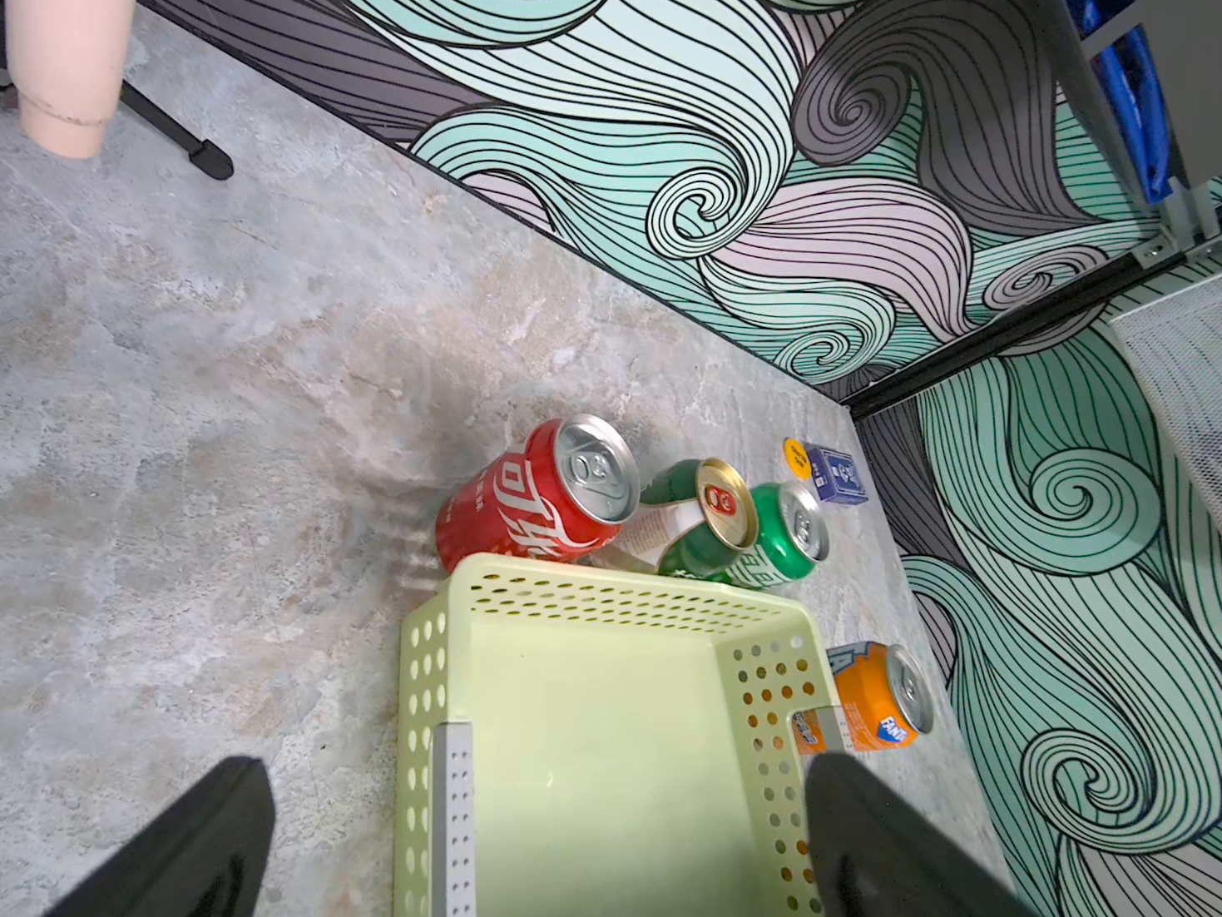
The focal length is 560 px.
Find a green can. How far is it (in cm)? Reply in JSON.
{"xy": [793, 537], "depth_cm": 36.1}
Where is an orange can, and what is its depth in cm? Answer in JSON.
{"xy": [888, 703], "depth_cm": 35.9}
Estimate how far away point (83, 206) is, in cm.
28.6
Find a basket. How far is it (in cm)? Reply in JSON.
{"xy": [599, 773], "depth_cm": 33.8}
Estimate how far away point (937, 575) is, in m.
0.771
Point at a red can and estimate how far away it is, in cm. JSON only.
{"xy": [549, 503], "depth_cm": 25.8}
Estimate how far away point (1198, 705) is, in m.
0.576
